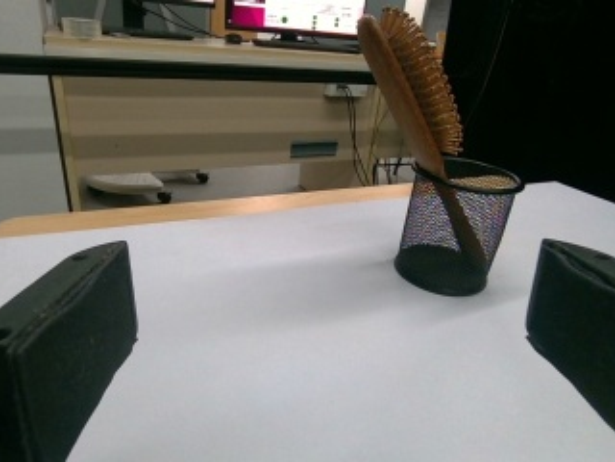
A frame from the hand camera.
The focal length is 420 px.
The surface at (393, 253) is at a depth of 42.1 centimeters.
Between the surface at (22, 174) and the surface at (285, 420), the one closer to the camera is the surface at (285, 420).
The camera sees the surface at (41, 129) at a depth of 118.5 centimeters.
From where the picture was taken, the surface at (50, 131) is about 119.9 centimeters away.
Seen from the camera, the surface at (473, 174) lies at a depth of 38.5 centimeters.
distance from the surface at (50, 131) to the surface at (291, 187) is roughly 127.6 centimeters
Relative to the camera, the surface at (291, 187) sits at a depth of 227.8 centimeters.
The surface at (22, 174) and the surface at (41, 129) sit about 15.1 centimeters from each other.
